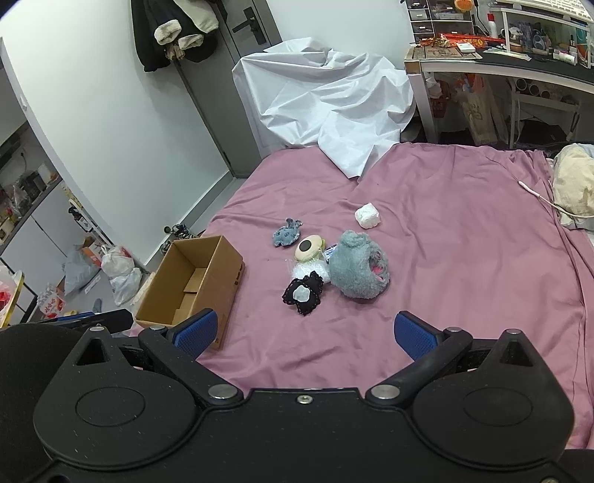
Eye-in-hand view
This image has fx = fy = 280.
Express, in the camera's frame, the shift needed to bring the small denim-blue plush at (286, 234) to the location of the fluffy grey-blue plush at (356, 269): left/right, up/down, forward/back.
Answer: Right: 10.9 cm, then down: 5.5 cm, then back: 19.6 cm.
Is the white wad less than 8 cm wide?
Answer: Yes.
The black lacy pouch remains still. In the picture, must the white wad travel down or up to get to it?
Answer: Down.
